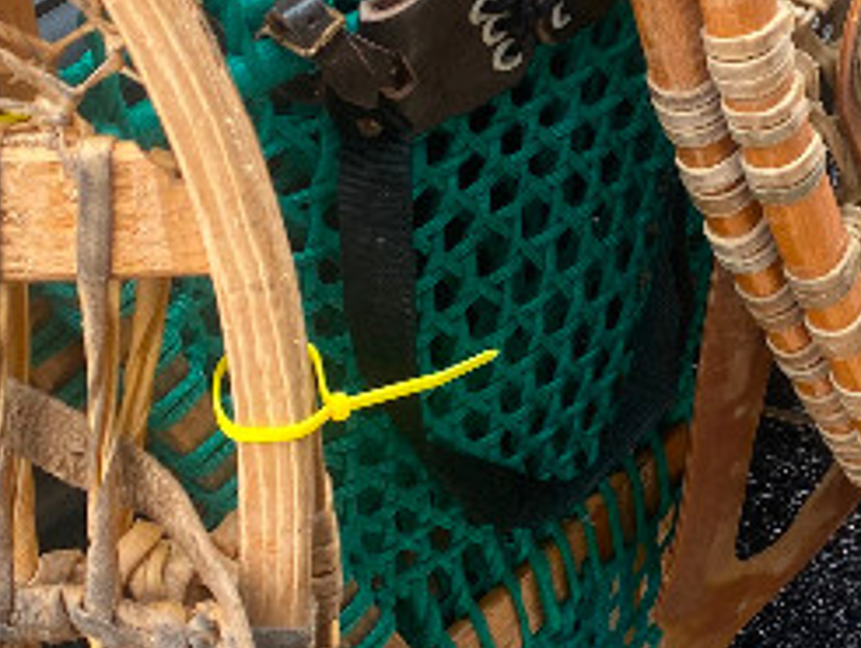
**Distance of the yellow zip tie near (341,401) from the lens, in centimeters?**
107.9 centimeters

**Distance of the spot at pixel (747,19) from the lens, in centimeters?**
116.7 centimeters

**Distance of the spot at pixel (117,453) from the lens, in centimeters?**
107.6 centimeters

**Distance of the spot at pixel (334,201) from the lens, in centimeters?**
126.0 centimeters

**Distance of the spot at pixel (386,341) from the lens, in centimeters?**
125.1 centimeters

